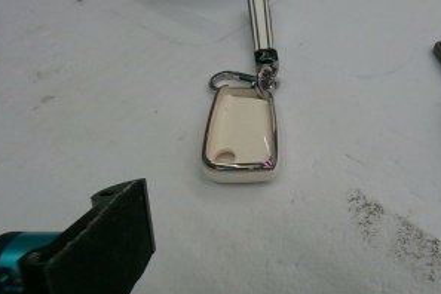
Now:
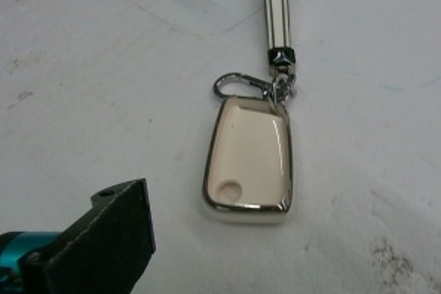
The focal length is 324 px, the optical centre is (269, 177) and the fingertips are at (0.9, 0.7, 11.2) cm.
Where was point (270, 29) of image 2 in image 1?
[256, 36]
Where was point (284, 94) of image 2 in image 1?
[268, 83]
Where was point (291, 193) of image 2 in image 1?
[277, 155]
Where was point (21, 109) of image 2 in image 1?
[44, 109]
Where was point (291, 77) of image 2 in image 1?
[274, 70]
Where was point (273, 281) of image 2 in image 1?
[265, 227]
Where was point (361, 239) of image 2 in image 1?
[339, 192]
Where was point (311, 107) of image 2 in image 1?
[292, 94]
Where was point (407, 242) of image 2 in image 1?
[378, 192]
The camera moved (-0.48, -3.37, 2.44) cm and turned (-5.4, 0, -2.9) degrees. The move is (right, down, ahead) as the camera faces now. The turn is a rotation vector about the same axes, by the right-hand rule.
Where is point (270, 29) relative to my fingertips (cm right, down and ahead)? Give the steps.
Match in image 1: (256, 36)
Lens distortion: small
With the camera's turn undone = (256, 36) rotated by (5.4, 0, 2.9) degrees = (264, -2)
Shift in y = -2 - 29 = -31 px
Pixels from centre = -2 - 177 = -179 px
Depth = (focal length · move down - pixels from centre · move ahead) / shift = (324 · (-3.37) - (-179) · 2.44) / (-31) = (-1091.88 - (-436.76)) / (-31) = -655.12 / (-31) = 21.1 cm
Right of the camera = (x - centre x) · depth / focal length = (270 - 269) · 21.1 / 324 = 0.1 cm
Down from the camera = (y - centre y) · depth / focal length = (29 - 177) · 21.1 / 324 = -9.6 cm
From the fingertips = (right, down, depth) - fingertips = (0.1, -9.6, 21.1) - (0.9, 0.7, 11.2) = (-0.8, -10.3, 9.9) cm
Would the fingertips close on that exact spot? no
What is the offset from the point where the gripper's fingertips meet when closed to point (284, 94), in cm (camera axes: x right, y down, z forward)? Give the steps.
Match in image 1: (268, 83)
Lens distortion: small
With the camera's turn undone = (268, 83) rotated by (5.4, 0, 2.9) degrees = (274, 49)
Shift in y = 49 - 94 = -45 px
Pixels from centre = 49 - 177 = -128 px
Depth = (focal length · move down - pixels from centre · move ahead) / shift = (324 · (-3.37) - (-128) · 2.44) / (-45) = (-1091.88 - (-312.32)) / (-45) = -779.56 / (-45) = 17.3 cm
Right of the camera = (x - centre x) · depth / focal length = (284 - 269) · 17.3 / 324 = 0.8 cm
Down from the camera = (y - centre y) · depth / focal length = (94 - 177) · 17.3 / 324 = -4.4 cm
From the fingertips = (right, down, depth) - fingertips = (0.8, -4.4, 17.3) - (0.9, 0.7, 11.2) = (-0.1, -5.1, 6.1) cm
Would the fingertips close on that exact spot? no
